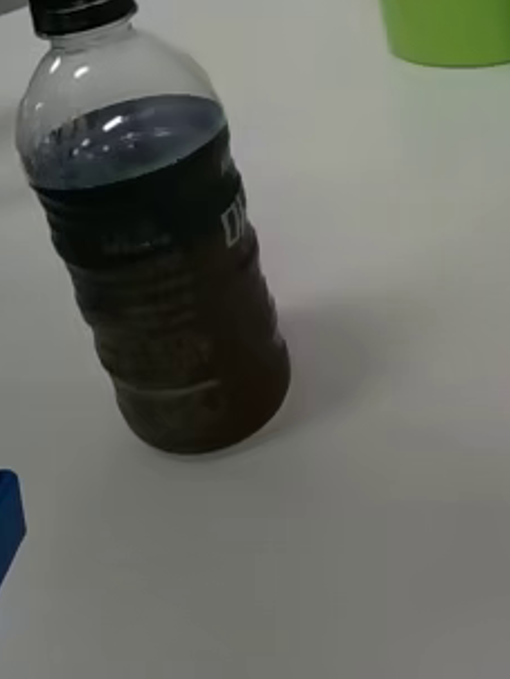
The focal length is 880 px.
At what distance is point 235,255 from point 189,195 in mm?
33

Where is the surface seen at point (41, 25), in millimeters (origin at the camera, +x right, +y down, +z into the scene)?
(-64, -94, 261)

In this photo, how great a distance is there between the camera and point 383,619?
27.1 centimetres

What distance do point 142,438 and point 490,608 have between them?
148 mm

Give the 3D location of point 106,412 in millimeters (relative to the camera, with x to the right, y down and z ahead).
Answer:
(-61, 29, 378)

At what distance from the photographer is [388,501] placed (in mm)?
305

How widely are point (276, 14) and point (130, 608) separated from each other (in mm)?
602

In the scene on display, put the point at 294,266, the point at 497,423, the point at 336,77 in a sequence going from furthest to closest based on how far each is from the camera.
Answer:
the point at 336,77, the point at 294,266, the point at 497,423

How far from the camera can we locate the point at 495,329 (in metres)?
0.361

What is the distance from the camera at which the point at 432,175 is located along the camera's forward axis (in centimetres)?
47.4

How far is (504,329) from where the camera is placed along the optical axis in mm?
360

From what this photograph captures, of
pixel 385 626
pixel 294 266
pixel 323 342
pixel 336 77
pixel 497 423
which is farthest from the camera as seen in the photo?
pixel 336 77

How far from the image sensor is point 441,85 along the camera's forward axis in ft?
1.850

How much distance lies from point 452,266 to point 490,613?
18.1 centimetres

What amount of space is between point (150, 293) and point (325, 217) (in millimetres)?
191

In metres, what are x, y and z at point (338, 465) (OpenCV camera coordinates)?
(0.031, 0.045, 0.324)

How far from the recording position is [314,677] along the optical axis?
10.32 inches

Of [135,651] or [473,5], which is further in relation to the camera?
[473,5]

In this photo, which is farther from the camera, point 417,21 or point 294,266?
point 417,21

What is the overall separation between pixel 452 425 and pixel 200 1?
25.56 inches

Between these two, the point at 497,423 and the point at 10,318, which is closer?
the point at 497,423

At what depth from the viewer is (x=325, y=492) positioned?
315 millimetres

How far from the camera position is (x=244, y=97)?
0.623 metres
